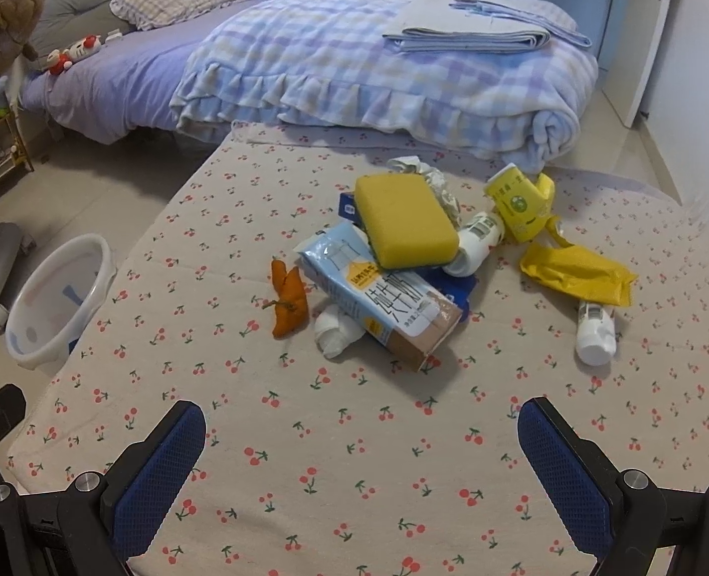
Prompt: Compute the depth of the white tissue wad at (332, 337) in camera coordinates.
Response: 0.263m

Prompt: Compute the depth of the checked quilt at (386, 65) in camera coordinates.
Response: 0.386m

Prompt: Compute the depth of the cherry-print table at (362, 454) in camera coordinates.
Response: 0.221m

